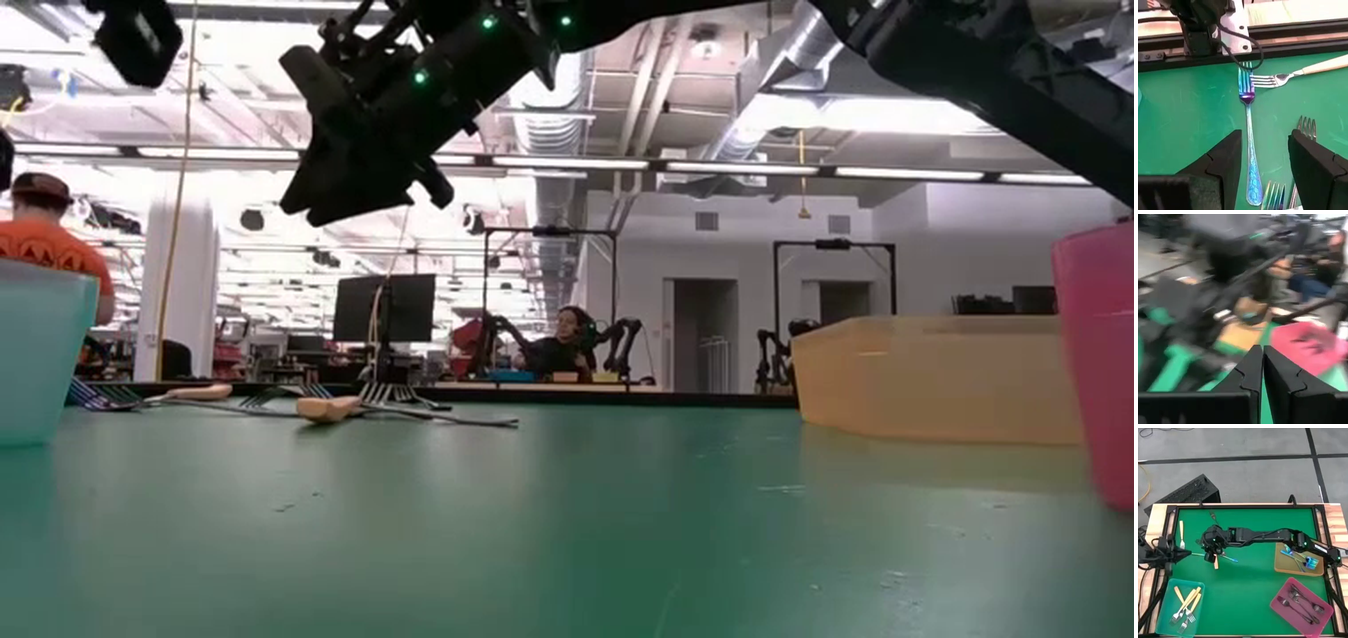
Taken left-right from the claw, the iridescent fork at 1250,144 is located 6 mm to the left.
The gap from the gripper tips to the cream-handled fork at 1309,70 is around 247 mm.
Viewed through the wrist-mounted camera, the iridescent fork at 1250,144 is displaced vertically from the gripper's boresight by 85 mm down.
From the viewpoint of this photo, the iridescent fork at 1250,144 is 261 mm away.
